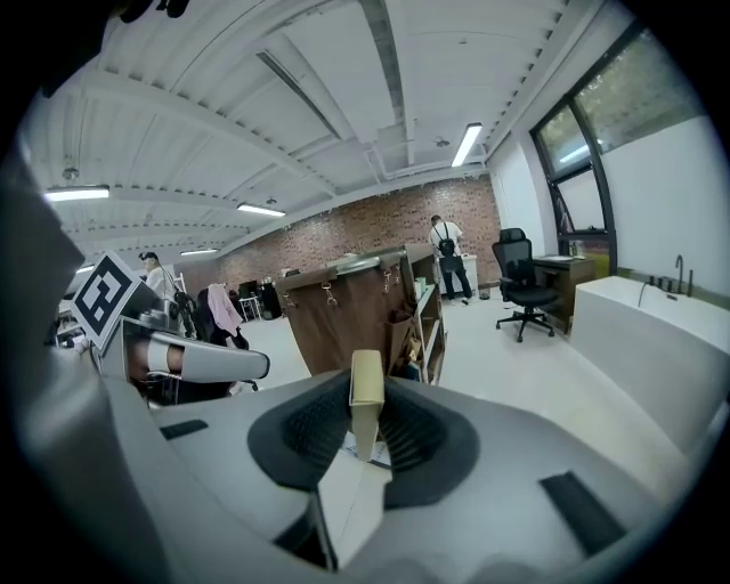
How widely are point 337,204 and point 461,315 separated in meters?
3.65

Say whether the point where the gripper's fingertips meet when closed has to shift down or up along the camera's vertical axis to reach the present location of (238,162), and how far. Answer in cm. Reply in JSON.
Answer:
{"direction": "up", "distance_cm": 193.6}

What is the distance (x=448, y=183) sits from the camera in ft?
10.39

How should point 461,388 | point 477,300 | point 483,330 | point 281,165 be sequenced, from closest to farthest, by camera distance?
point 461,388
point 483,330
point 281,165
point 477,300

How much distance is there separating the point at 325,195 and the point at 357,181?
0.85 metres

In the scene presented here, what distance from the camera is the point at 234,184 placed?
91.83 inches

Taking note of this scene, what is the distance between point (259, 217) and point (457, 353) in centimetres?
524.5

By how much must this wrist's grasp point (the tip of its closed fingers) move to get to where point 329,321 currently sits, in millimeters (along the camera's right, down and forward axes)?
(-103, 40, 388)

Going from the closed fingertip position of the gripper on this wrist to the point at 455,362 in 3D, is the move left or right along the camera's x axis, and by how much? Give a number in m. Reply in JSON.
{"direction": "right", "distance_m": 0.817}

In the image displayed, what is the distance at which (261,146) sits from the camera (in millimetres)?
1617

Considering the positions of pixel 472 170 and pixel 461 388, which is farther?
pixel 472 170

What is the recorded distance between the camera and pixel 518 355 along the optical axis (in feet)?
3.89

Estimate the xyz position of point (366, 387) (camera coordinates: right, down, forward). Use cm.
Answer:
(0.0, 5.5, 8.9)

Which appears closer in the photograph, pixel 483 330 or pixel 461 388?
pixel 461 388

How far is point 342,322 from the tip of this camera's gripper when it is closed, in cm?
35.6

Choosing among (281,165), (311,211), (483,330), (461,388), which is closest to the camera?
(461,388)

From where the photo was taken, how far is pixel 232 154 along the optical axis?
5.344 feet

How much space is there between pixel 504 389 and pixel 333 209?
455.1 centimetres

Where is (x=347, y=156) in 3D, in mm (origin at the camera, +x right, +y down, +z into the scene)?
(-337, -2325, 2569)

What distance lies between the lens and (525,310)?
151.3cm

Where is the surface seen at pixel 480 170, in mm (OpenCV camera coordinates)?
(2392, -2494, 2786)

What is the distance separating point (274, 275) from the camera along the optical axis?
496.0 cm

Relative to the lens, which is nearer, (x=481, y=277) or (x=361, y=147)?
(x=361, y=147)

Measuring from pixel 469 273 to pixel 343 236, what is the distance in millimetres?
2913

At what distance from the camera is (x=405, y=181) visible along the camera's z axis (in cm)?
337.0

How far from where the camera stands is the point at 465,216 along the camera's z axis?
3174 millimetres

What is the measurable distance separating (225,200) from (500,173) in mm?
5409
